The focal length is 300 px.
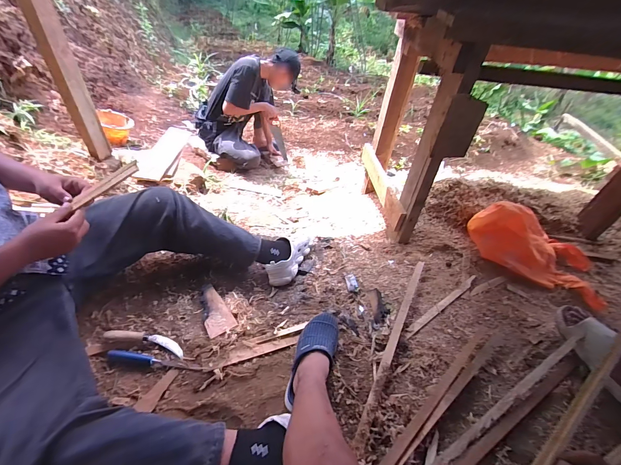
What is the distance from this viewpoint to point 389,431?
695 mm

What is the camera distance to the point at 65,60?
44.55 inches

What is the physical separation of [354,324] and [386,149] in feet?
2.973

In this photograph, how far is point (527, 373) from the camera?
851 millimetres

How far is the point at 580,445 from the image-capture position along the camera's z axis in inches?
29.47

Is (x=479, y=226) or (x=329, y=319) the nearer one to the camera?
(x=329, y=319)

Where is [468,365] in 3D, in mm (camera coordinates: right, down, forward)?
(455, 384, 849)

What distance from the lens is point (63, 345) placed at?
2.009 ft

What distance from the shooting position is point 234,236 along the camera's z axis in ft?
3.211

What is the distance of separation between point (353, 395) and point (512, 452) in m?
0.383

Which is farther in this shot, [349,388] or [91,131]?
[91,131]

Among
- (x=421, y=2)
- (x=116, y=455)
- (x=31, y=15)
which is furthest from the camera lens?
(x=31, y=15)

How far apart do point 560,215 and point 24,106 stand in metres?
2.795

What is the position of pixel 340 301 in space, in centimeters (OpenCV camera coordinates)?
(9.9, 23.0, 98.2)

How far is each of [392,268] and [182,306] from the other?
2.408 feet

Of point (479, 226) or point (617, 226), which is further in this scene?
point (617, 226)

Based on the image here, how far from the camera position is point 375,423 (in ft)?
2.296

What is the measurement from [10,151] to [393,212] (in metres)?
1.555

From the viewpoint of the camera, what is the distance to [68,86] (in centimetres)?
117.6

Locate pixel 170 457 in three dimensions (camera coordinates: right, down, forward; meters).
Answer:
(-0.242, 0.392, 0.514)

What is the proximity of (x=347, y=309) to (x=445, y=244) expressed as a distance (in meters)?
0.511

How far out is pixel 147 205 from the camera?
0.877 metres

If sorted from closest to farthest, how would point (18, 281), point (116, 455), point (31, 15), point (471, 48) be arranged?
point (116, 455)
point (18, 281)
point (471, 48)
point (31, 15)
